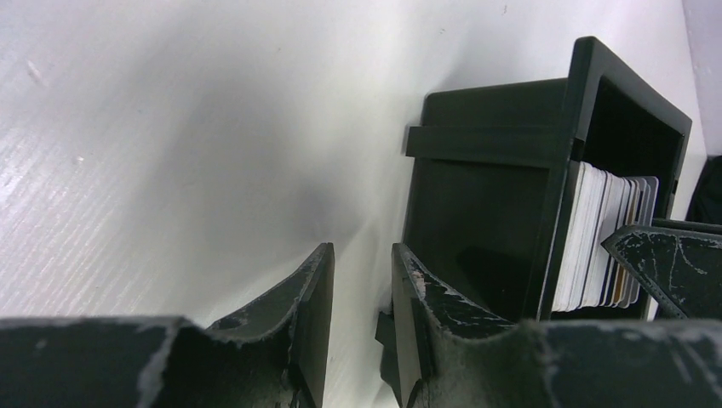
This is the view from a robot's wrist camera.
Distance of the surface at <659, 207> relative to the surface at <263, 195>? Best guess: 18.1 centimetres.
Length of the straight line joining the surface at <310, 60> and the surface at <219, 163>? My estimate is 5.3 centimetres.
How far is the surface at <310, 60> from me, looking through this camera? Roughly 14.1 centimetres.
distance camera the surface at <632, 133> Its depth is about 16.8 centimetres.
